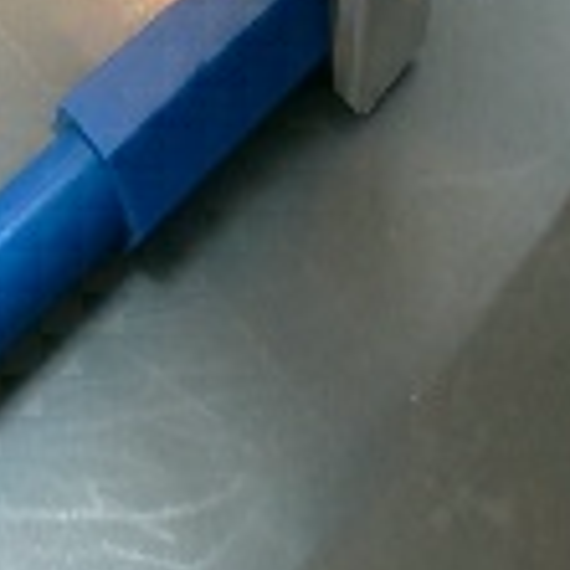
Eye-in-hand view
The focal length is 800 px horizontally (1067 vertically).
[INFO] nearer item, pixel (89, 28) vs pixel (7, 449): pixel (7, 449)
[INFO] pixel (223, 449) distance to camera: 4.7 inches
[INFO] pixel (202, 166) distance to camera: 5.2 inches
